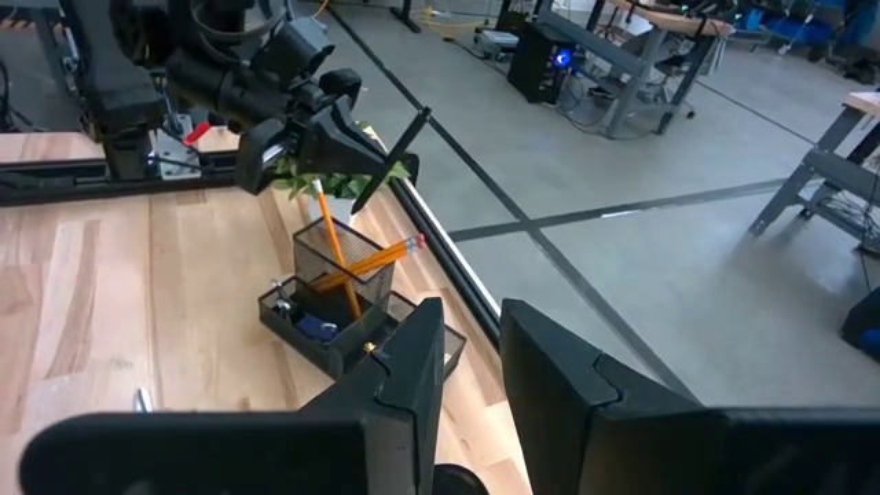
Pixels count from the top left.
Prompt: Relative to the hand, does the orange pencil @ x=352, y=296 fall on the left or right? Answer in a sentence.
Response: Relative to my fingers, the orange pencil @ x=352, y=296 is on my left.

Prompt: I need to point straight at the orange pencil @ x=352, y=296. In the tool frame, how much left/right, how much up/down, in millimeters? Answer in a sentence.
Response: To center the orange pencil @ x=352, y=296 on the tool axis, the gripper moves 105 millimeters to the left and 172 millimeters down.

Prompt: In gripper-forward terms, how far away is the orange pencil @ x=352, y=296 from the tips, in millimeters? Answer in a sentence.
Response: Moving straight along its axis, the tool tip reaches the level of the orange pencil @ x=352, y=296 after 347 millimeters.

